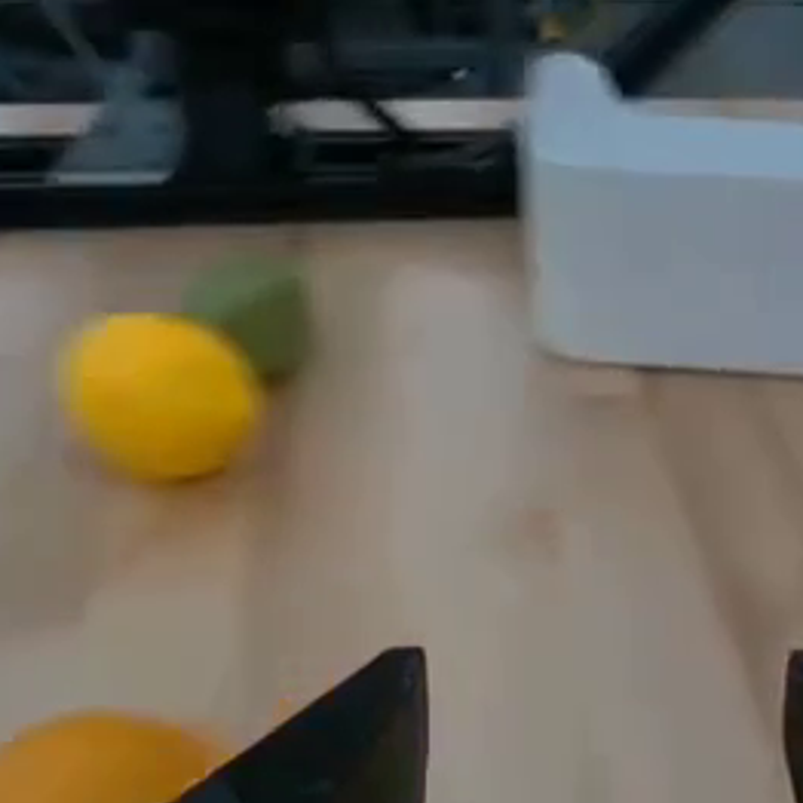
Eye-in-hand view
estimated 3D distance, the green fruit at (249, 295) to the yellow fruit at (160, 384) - 2.7 inches
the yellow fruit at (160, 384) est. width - 2.4 inches
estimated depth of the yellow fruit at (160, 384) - 11.8 inches
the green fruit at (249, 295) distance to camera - 13.9 inches
